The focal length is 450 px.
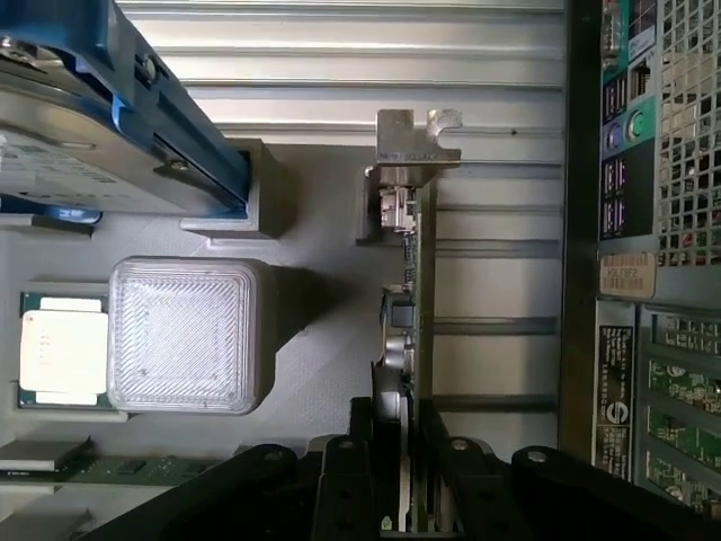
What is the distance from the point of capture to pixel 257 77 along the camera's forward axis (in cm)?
22.6

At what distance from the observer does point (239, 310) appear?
3.09 inches

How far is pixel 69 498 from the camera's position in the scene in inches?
8.38

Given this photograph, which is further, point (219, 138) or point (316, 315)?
point (316, 315)

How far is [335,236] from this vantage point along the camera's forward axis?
219 mm

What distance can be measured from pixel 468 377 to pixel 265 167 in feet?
0.463

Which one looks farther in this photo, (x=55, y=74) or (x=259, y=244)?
(x=259, y=244)

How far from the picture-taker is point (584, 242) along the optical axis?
0.206 metres

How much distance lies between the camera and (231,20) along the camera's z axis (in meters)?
0.226

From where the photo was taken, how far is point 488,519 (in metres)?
0.074

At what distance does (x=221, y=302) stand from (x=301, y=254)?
0.463 ft

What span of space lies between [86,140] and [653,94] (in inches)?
7.68

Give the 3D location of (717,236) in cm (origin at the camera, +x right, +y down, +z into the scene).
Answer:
(11.3, -1.2, 13.8)

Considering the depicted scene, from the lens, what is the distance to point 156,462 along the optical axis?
8.30 inches

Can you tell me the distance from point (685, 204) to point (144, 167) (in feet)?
0.582

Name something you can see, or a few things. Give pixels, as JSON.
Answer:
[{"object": "gpu", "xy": [415, 293]}]

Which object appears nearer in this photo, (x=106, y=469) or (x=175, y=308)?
(x=175, y=308)

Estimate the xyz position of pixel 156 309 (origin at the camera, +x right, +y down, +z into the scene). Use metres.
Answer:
(-0.036, 0.006, 0.078)
